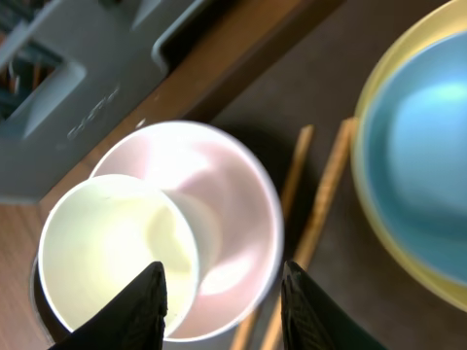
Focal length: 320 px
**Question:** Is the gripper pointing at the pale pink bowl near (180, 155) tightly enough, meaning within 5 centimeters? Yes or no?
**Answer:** Yes

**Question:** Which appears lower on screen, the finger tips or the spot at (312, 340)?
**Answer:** In the 2D image, the spot at (312, 340) appears lower than the finger tips.

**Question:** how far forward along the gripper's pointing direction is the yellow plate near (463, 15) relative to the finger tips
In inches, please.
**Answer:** That'd be 4.8 inches.

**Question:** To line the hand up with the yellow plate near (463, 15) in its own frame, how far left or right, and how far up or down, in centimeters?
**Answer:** The gripper should go 13.4 centimeters right and 7.9 centimeters up.

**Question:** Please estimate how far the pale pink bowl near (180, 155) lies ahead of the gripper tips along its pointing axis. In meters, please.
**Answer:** 0.110 meters ahead.

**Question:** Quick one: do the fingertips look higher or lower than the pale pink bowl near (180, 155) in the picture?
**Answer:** In the picture, the fingertips appear lower than the pale pink bowl near (180, 155).

